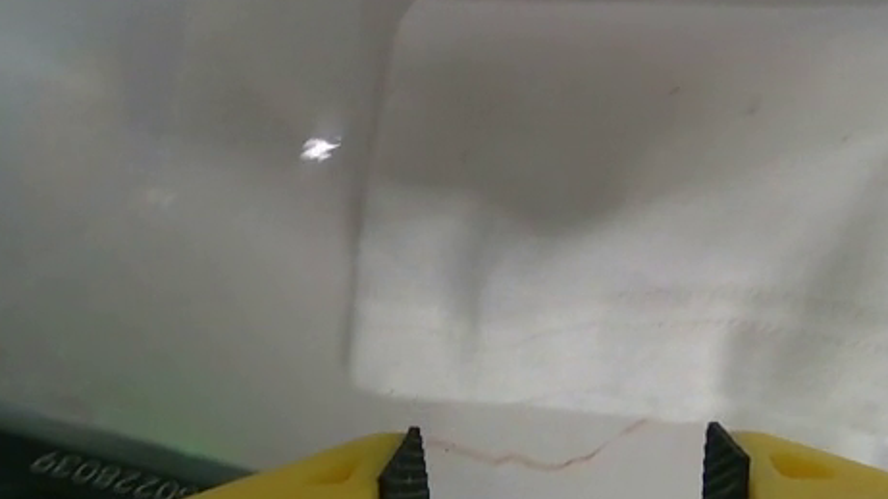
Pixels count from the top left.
Prompt: In the picture from the camera on the wrist, what's the up/down difference between the white cloth located at (863, 220) and the gripper's direction line (cm)? Positive means up.
Response: 0.7

Prompt: Approach-axis distance from fingertips to the white cloth located at (863, 220), please. Use cm.
Response: 5.1

Prompt: Exercise: find the lateral displacement from the fingertips to the white cloth located at (863, 220). Use cm. Positive means left.
Response: -5.5

